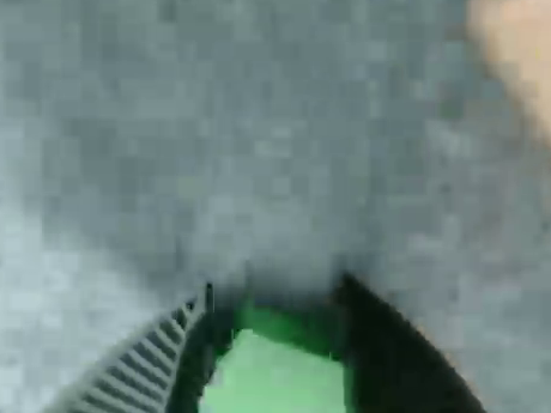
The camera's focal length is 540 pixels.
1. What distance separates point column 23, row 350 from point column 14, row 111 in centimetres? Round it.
About 6 centimetres.
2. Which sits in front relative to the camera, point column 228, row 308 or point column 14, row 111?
Point column 14, row 111 is closest.
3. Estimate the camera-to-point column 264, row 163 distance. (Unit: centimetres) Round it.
About 11 centimetres.
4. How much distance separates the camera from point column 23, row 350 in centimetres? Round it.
About 12 centimetres from the camera.
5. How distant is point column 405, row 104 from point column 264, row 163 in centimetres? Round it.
approx 3 centimetres
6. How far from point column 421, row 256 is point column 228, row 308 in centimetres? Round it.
About 4 centimetres.
